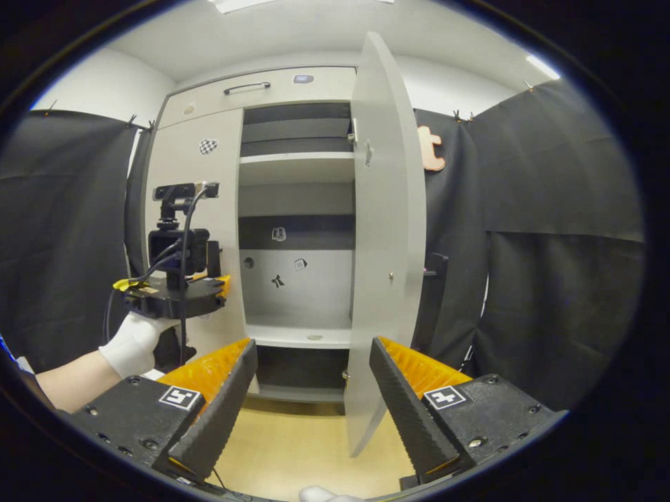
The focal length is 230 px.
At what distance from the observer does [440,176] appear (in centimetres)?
100.4

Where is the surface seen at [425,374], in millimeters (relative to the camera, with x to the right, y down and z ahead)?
(48, 71, 92)

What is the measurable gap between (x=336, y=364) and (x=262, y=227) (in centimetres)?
61.8

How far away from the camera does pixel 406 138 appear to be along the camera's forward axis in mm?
156

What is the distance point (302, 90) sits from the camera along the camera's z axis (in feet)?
1.29

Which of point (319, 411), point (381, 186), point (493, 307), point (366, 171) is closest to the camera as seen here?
point (381, 186)

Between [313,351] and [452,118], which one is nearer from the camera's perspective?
[313,351]

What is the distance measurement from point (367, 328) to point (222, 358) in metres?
0.24

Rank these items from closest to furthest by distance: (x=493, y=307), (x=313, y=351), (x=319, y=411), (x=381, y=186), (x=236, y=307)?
(x=381, y=186) → (x=236, y=307) → (x=319, y=411) → (x=313, y=351) → (x=493, y=307)

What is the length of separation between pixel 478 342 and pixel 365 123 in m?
1.36

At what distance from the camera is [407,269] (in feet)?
0.57

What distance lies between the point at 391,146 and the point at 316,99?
356mm

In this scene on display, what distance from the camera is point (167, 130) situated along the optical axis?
37.0cm

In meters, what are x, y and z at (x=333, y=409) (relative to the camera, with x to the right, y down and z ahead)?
(0.013, 0.599, 0.572)

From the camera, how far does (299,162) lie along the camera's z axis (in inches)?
16.77

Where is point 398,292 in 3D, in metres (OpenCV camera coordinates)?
(0.057, 0.041, 0.190)

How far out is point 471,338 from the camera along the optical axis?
3.509ft

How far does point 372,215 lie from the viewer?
0.995ft

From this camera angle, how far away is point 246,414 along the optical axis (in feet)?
1.67

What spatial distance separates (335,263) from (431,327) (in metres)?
0.59

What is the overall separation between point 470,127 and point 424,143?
16.91 inches

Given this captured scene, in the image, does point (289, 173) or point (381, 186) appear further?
point (289, 173)

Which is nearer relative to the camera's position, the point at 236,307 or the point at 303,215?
the point at 236,307
